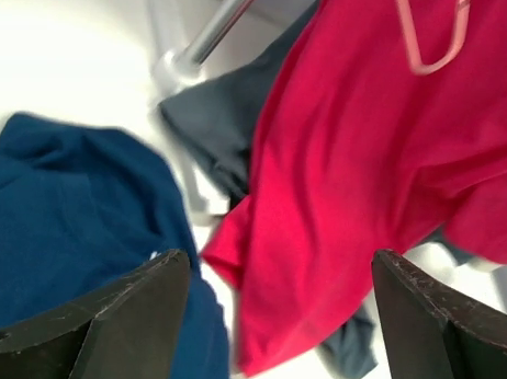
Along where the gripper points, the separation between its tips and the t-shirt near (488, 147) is 24.9cm.
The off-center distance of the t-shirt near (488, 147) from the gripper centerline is 20.7cm to the right.
